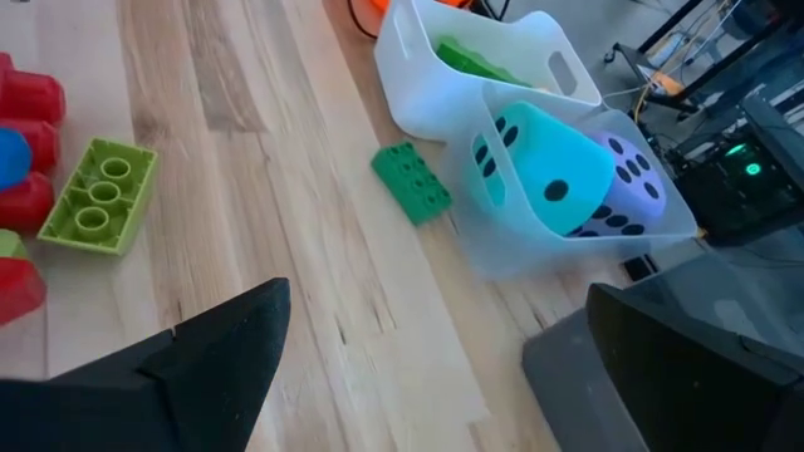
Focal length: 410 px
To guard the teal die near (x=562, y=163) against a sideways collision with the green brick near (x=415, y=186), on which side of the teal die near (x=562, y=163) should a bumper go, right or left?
left
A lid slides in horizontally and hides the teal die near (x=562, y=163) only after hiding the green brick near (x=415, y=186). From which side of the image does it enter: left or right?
left
